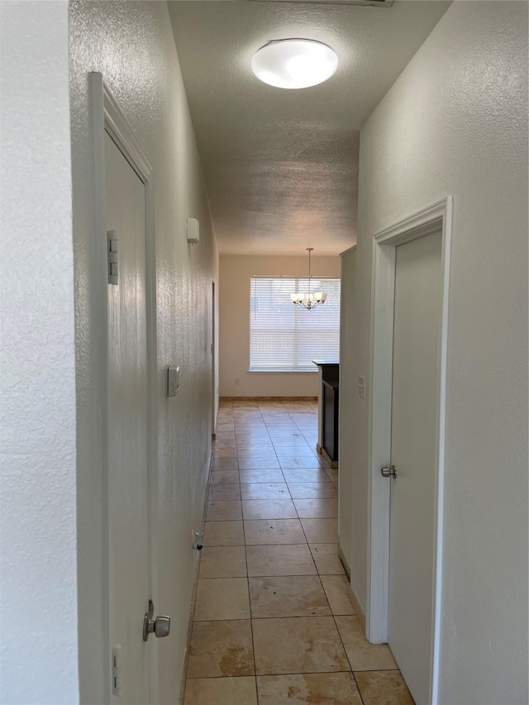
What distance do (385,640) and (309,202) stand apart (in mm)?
3503

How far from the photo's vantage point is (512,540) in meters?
1.14

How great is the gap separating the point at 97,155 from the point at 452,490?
1.36 m

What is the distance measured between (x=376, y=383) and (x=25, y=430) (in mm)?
1866

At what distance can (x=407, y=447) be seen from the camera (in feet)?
6.85

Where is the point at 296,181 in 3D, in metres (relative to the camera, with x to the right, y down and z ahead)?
(0.25, -1.34, 3.66)

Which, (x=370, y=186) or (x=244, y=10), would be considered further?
(x=370, y=186)

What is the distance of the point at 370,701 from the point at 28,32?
2.47 meters

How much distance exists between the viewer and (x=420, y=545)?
75.8 inches

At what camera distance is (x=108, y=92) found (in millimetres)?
757

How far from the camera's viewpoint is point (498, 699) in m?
1.20

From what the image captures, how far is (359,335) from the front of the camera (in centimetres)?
258

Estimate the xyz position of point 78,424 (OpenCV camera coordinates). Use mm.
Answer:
(-250, 97, 628)

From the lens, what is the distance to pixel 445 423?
5.02 ft

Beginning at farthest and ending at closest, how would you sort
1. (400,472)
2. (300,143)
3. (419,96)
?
(300,143), (400,472), (419,96)

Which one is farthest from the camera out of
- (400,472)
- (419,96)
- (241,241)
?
(241,241)

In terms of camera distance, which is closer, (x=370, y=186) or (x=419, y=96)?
(x=419, y=96)

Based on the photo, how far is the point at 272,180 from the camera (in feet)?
11.9

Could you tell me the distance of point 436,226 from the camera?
1.75 m

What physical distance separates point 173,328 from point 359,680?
5.84 feet

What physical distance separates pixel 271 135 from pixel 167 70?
124 cm

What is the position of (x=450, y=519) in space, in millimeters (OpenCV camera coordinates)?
(594, 532, 1490)

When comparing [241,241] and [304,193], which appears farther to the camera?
[241,241]
